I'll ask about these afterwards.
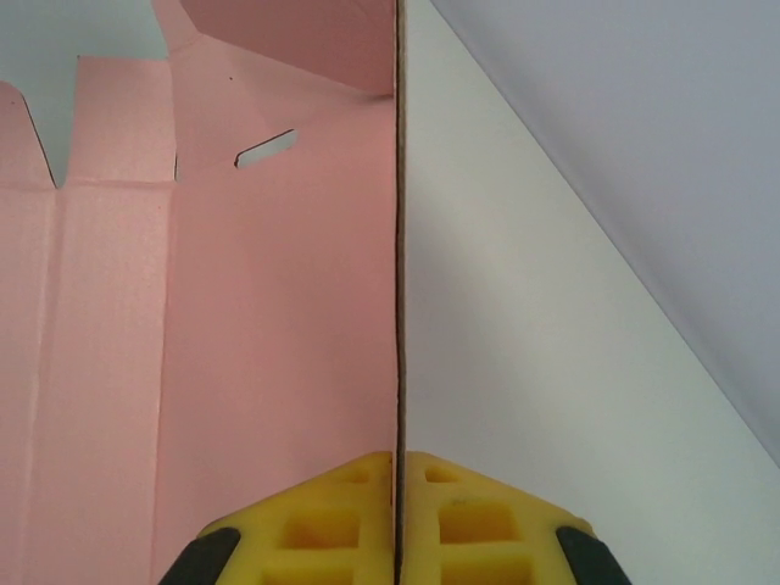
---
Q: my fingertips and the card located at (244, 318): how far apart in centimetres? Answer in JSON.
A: {"result_cm": 9.0}
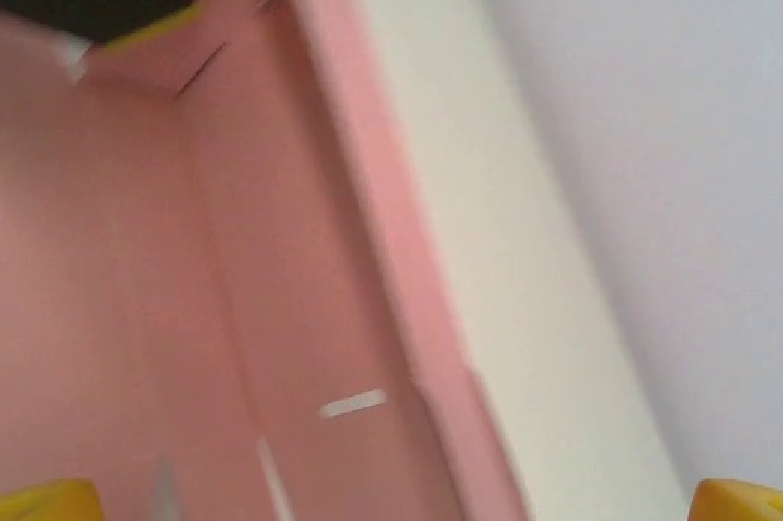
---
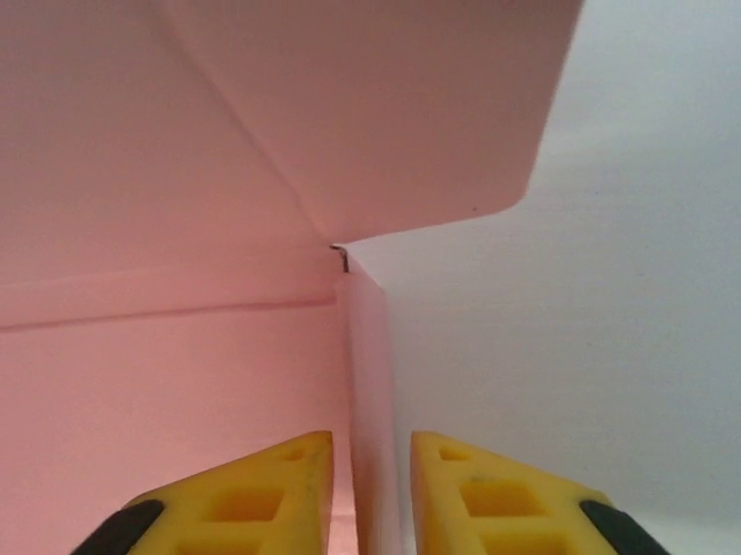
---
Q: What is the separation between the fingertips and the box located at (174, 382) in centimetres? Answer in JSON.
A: {"result_cm": 7.2}
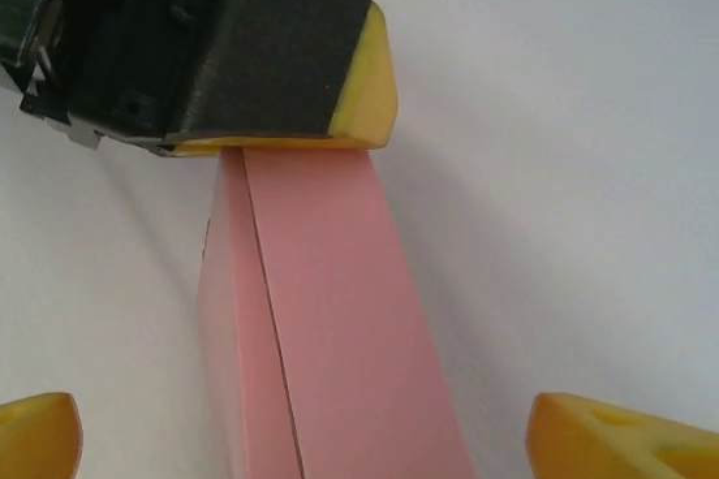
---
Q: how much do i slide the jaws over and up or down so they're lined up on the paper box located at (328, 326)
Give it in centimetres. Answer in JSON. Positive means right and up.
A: {"right_cm": 0.4, "up_cm": 0.5}
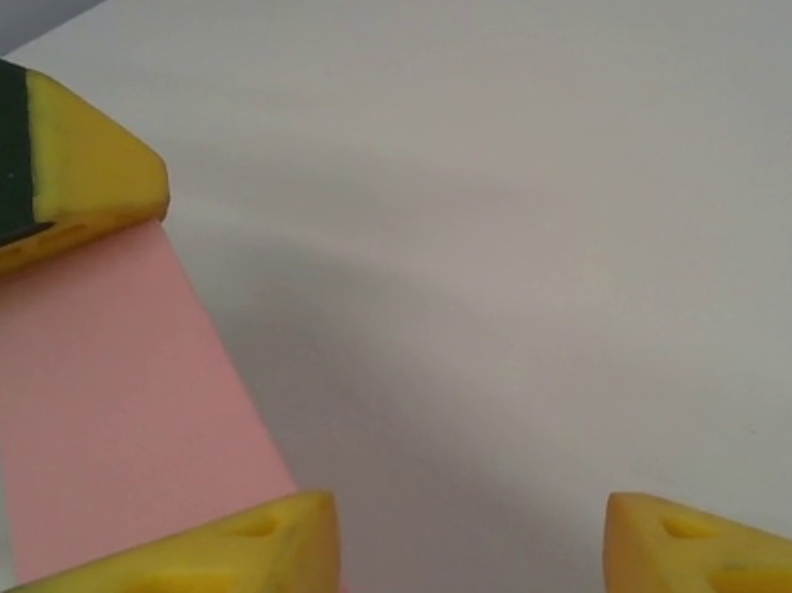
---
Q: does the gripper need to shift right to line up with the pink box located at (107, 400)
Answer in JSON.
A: {"result": false}
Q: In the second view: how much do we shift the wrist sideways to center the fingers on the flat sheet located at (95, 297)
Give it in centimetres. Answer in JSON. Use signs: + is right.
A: {"right_cm": -11.2}
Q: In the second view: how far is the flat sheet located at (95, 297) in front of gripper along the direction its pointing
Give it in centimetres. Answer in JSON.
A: {"result_cm": 12.1}
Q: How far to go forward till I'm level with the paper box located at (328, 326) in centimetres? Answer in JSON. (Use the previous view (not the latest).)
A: {"result_cm": 2.0}
